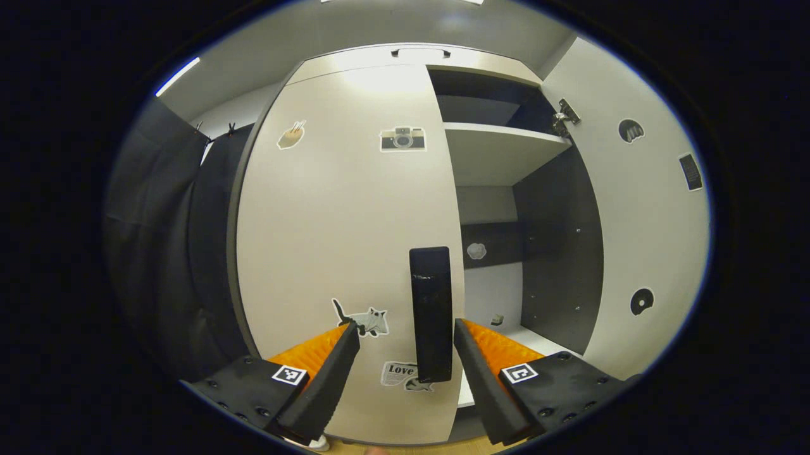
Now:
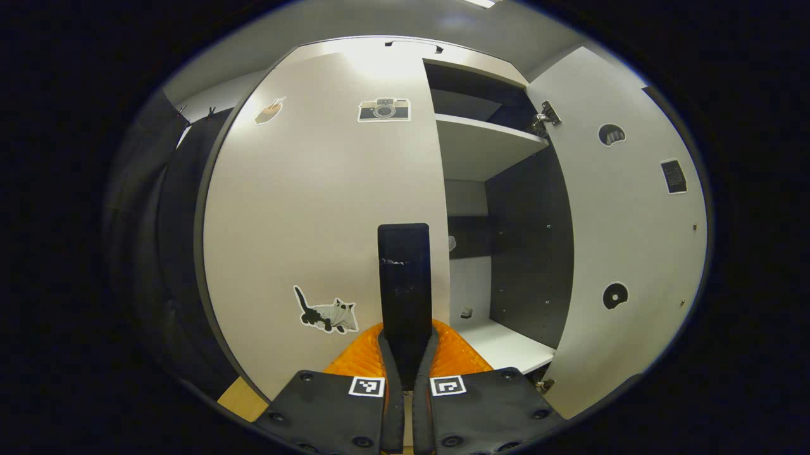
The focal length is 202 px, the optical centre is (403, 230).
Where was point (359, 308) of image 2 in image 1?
[390, 314]
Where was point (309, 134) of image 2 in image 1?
[333, 158]
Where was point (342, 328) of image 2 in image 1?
[374, 332]
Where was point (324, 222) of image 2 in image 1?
[355, 242]
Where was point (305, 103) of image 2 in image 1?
[325, 126]
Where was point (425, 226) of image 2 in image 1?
[446, 249]
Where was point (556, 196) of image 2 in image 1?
[582, 198]
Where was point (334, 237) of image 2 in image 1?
[365, 256]
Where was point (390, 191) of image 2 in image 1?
[414, 211]
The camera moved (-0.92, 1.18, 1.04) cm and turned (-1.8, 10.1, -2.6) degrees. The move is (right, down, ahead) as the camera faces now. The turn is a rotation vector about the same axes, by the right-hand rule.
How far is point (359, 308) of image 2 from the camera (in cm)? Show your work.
Same point in image 1: (390, 314)
Lens distortion: too large to triangulate
Depth ≈ 15.4 cm
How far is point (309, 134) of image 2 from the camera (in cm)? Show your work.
Same point in image 1: (333, 158)
Lens distortion: too large to triangulate
Depth ≈ 16.5 cm
